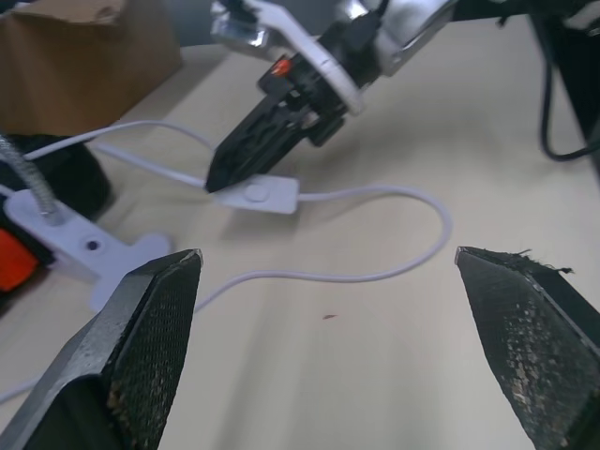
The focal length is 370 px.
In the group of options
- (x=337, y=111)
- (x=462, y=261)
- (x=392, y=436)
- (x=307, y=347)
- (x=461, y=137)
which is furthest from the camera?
(x=461, y=137)

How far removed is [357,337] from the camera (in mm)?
209

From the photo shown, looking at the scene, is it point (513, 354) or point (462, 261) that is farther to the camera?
point (462, 261)

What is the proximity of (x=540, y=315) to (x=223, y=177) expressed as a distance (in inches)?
8.71

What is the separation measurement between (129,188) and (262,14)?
0.718 ft

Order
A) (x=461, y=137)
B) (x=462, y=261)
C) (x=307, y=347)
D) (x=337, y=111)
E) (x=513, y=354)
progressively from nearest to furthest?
(x=513, y=354) < (x=462, y=261) < (x=307, y=347) < (x=337, y=111) < (x=461, y=137)

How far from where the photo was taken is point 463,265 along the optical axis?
99 mm

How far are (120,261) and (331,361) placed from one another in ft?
0.547

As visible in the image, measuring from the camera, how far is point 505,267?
0.259 ft

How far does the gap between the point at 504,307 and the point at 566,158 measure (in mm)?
261

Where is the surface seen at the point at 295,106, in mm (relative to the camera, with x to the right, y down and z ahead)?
(-3, -81, 248)

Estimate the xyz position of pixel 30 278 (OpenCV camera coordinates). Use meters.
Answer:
(-0.222, 0.043, 0.301)

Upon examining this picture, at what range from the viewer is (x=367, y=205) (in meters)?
0.286

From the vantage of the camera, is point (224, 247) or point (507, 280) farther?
point (224, 247)

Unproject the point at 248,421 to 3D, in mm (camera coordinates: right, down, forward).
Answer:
(-26, 100, 187)

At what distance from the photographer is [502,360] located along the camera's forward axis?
0.081 m

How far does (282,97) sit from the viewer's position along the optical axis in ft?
0.804

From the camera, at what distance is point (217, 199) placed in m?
0.268

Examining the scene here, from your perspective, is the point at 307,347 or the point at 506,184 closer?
the point at 307,347

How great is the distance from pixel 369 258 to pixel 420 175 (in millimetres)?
96

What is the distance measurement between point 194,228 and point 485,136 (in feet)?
0.861

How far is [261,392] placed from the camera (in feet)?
0.647

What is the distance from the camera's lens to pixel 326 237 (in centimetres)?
26.9
